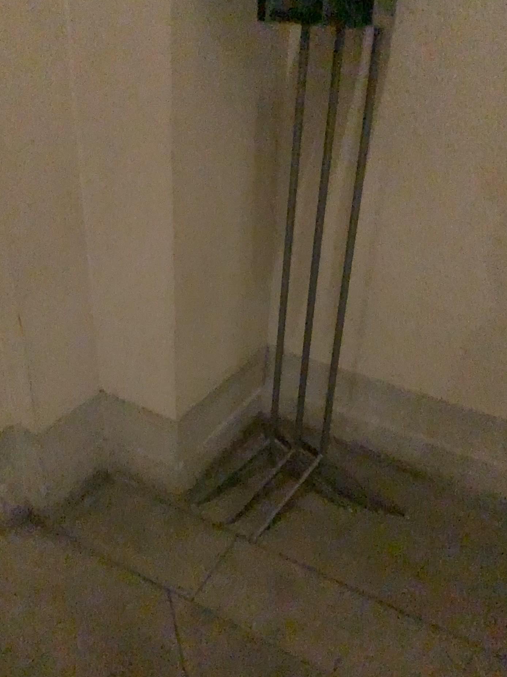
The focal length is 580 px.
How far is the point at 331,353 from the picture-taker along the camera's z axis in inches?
70.2

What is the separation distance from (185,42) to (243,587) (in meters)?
1.41

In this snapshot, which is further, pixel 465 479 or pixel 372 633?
pixel 465 479

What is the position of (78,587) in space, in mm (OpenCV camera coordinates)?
(-483, 686, 1607)

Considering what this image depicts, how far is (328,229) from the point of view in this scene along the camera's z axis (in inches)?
76.3

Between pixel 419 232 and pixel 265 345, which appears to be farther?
pixel 265 345

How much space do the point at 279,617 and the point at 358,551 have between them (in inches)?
13.4

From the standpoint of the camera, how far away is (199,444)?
1.98 m

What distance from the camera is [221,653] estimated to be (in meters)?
1.46

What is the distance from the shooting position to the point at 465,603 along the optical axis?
163 centimetres

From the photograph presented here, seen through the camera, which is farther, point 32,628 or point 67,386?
point 67,386

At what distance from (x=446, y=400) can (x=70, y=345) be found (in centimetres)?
124

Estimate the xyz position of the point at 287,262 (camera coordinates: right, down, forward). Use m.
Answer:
(0.12, -0.26, 1.99)

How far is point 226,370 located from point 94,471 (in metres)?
0.56

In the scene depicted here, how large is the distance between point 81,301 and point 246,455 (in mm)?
790

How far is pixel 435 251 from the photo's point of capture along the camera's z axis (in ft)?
5.87

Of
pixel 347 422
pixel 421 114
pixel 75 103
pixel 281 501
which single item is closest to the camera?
pixel 75 103

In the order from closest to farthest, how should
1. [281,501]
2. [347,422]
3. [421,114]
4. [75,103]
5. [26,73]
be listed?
[26,73], [75,103], [421,114], [281,501], [347,422]

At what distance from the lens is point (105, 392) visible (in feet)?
6.16

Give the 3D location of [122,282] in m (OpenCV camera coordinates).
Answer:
(-0.37, -0.16, 1.66)

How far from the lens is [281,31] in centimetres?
151

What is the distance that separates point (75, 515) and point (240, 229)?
3.41ft

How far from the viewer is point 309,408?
7.19 ft
